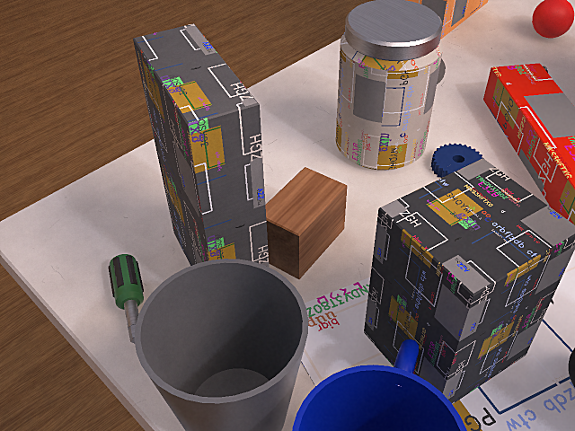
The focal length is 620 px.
[INFO] farther from viewpoint the gear @ <453, 158> vs the ball @ <552, 18>: The ball.
[INFO] more distant of the spot at <482, 380> / the spot at <452, 335>: The spot at <482, 380>.
[INFO] camera range to the screwdriver @ <127, 288>: 42.0 cm.
[INFO] line length the screwdriver @ <127, 288> to the ball @ <552, 18>: 52.8 cm.
[INFO] the cup @ <224, 345> z-depth: 37.8 cm.
